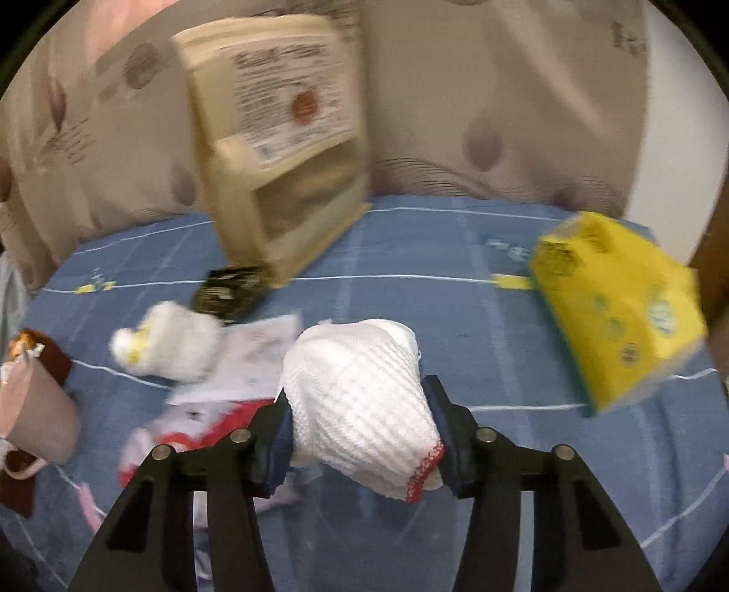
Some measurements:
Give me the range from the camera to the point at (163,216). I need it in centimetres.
It's 38.8 centimetres away.
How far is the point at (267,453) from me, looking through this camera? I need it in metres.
Roughly 0.071 metres.
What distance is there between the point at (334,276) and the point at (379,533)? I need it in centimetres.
It's about 20.9 centimetres.
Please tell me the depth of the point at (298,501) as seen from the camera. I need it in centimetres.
It's about 13.0 centimetres away.
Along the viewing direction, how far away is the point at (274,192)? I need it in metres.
0.204 metres or so.
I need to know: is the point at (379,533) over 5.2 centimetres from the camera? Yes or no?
yes
